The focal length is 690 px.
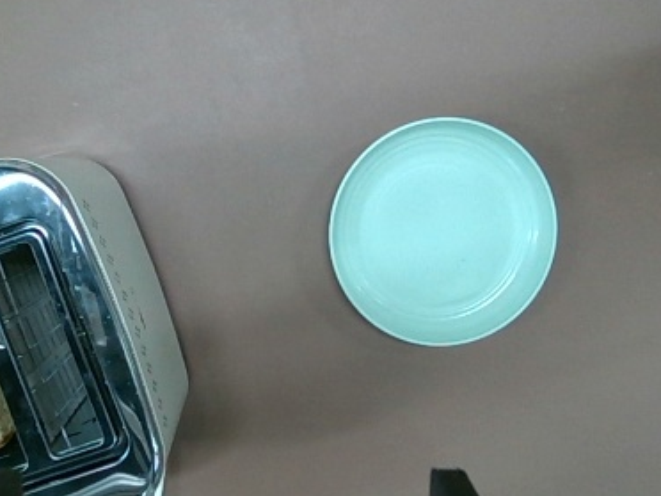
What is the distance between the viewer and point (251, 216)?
1.987ft

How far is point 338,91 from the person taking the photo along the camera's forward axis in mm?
598

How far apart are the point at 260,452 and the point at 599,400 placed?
318 mm

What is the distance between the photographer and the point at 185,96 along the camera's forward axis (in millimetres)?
585

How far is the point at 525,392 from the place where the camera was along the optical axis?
2.149 ft

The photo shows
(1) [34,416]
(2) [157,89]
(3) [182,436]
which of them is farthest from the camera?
(3) [182,436]

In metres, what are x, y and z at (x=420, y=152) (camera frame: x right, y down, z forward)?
(0.077, -0.084, 0.607)

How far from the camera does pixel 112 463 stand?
43.8cm

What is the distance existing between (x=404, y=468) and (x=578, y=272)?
0.24 m

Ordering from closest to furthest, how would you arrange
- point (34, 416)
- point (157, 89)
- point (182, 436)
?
point (34, 416), point (157, 89), point (182, 436)

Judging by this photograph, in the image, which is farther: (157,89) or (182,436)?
(182,436)

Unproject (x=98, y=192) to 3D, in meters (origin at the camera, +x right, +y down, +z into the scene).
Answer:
(-0.170, -0.040, 0.492)

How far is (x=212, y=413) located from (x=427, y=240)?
249mm

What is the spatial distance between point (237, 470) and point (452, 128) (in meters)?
0.36

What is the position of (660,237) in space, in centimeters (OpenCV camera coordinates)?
(29.7, -1.0, 64.8)

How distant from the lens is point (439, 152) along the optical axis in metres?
0.61

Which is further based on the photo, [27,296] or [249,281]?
[249,281]

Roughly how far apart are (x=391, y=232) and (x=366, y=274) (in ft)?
0.14

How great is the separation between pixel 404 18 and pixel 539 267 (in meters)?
0.25

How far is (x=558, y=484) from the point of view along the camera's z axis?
0.67m

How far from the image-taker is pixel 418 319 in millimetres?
625

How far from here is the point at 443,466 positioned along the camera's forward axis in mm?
657
